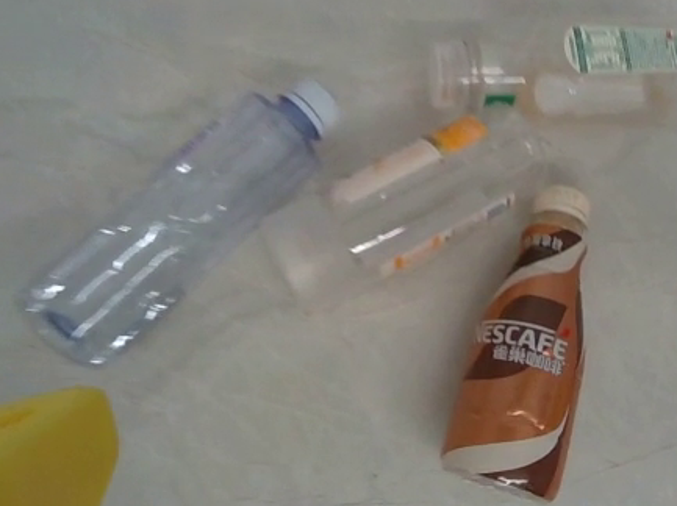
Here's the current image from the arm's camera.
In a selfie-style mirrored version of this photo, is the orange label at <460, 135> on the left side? Yes.
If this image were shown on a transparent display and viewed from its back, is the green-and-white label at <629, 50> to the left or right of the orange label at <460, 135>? Left.
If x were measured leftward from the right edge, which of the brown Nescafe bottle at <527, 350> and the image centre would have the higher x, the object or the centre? The centre.
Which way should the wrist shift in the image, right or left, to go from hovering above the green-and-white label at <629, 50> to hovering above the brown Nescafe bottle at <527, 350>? Left.
